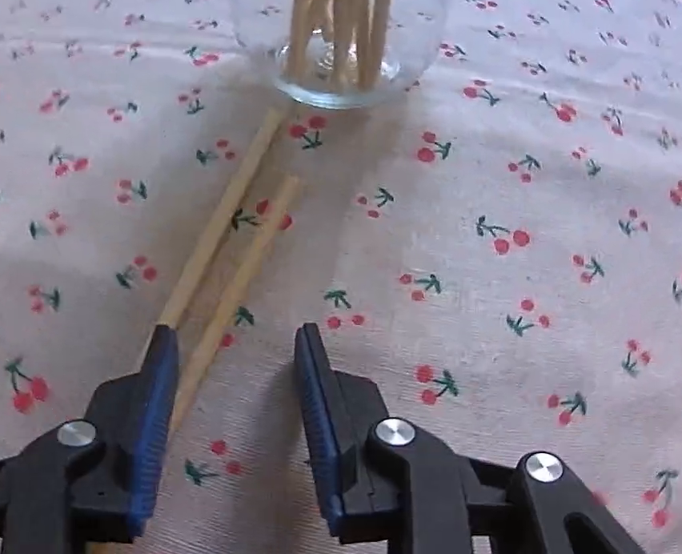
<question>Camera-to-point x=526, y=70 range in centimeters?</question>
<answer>20.3</answer>
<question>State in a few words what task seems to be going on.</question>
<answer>Putting wooden sticks into a glass container</answer>
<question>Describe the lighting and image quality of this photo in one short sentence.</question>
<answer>The lighting is soft and slightly dim, and the image looks a little grainy and soft.</answer>
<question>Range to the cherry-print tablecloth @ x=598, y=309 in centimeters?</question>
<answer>14.5</answer>
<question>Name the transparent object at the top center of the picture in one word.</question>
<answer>Jar</answer>
